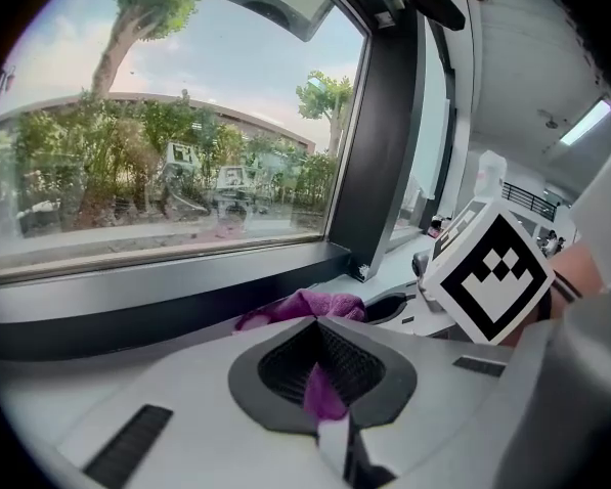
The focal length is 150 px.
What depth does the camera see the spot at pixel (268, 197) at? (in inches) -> ~9.6 inches
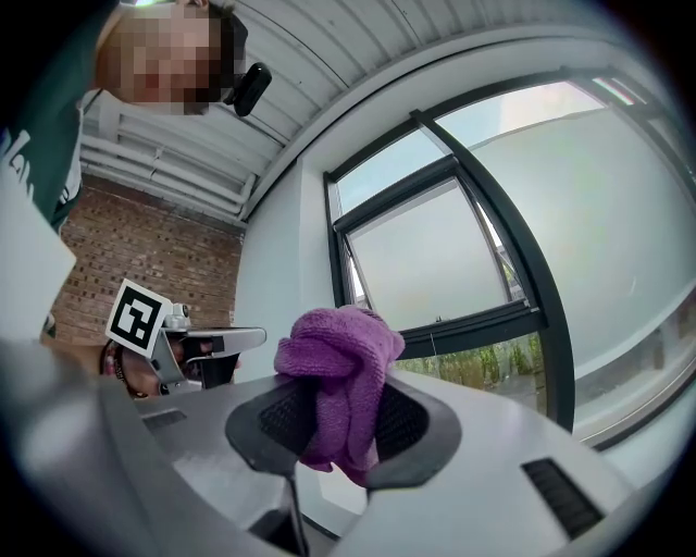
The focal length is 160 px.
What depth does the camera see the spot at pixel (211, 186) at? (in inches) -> ~43.4 inches
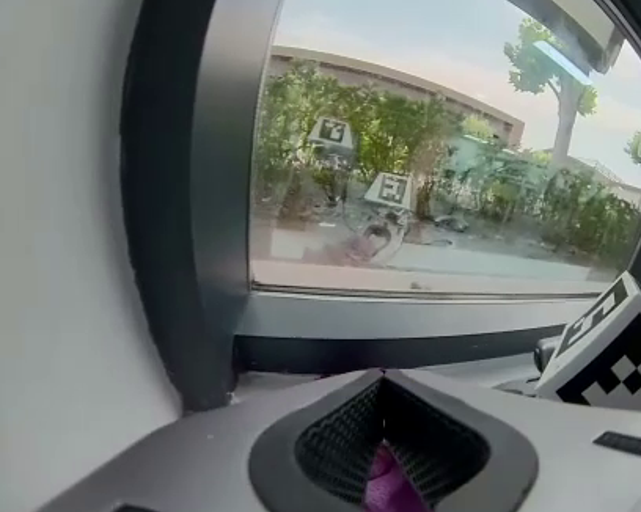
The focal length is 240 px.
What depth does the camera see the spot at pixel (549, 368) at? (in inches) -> ~3.0 inches
